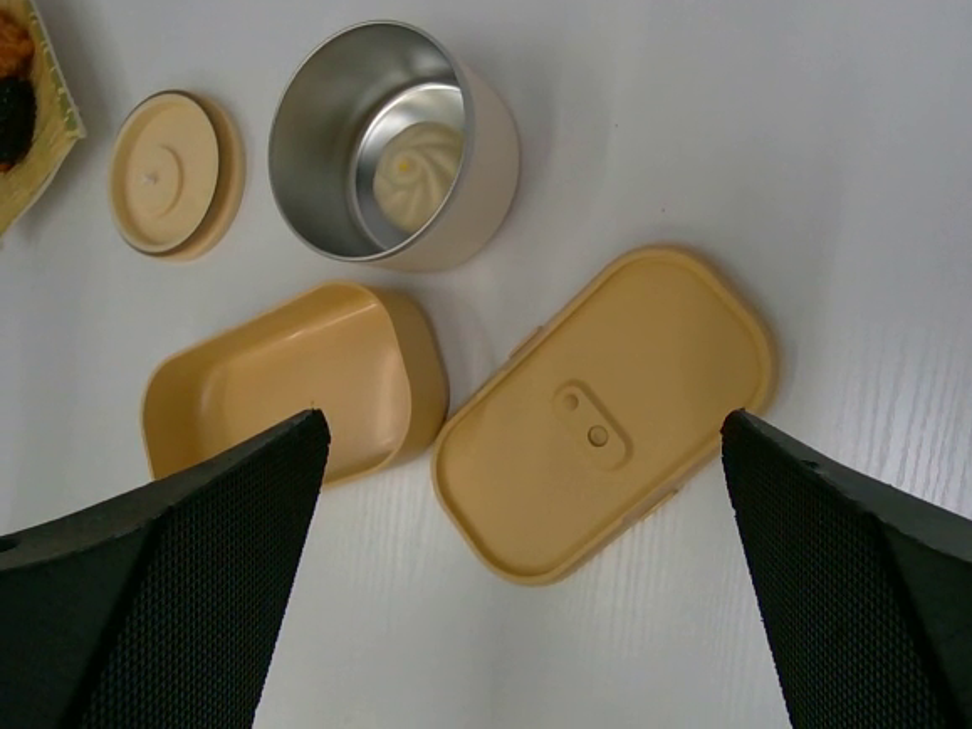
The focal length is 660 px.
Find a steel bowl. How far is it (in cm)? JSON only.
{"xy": [378, 78], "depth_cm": 34.8}
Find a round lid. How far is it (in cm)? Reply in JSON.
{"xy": [165, 158], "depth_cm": 43.3}
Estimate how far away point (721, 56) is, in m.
0.309
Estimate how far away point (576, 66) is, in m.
0.337
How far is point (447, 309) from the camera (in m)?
0.360
